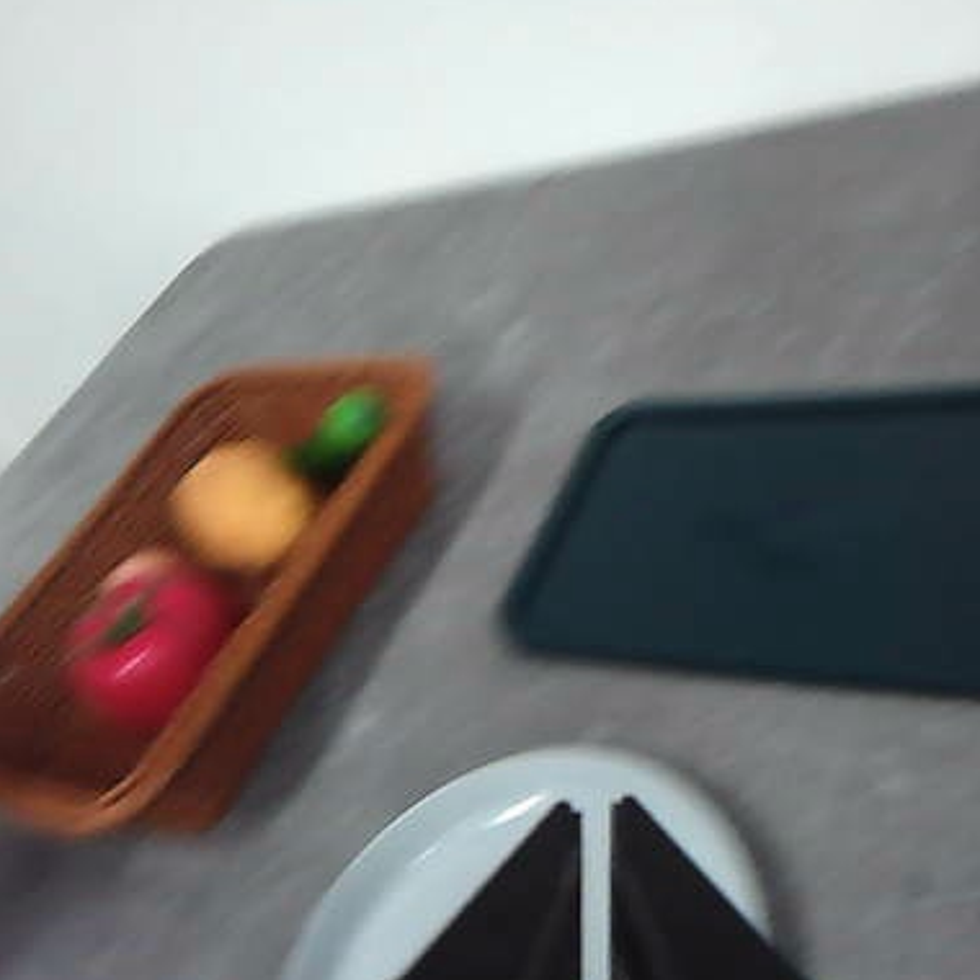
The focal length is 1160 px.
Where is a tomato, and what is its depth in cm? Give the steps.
Pixel: (161, 620)
Edges: (93, 710), (198, 570)
Apparent span = √((198 − 93)² + (710 − 570)²) = 175 px
Actual span ≈ 8.1 cm
Depth = focal length × actual span ÷ apparent span = 1160 × 8.1 ÷ 175 = 53.7 cm
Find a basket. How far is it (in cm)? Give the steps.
Pixel: (6, 736)
Edges: (25, 822), (399, 358)
Apparent span = √((399 − 25)² + (822 − 358)²) = 596 px
Actual span ≈ 28.4 cm
Depth = focal length × actual span ÷ apparent span = 1160 × 28.4 ÷ 596 = 55.3 cm
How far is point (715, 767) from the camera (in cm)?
44.3
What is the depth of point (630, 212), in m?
0.764
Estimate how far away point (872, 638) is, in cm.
44.6
